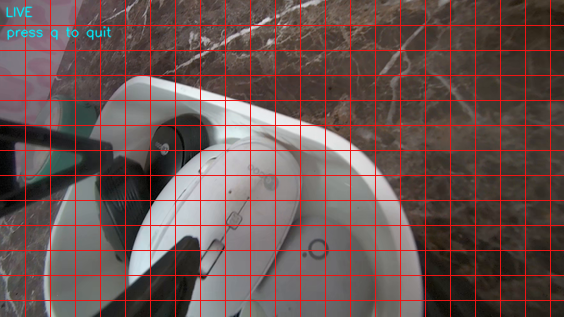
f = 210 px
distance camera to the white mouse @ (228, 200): 11.5 cm
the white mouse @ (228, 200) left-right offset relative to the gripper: left 3.6 cm
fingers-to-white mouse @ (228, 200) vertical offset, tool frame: up 0.3 cm
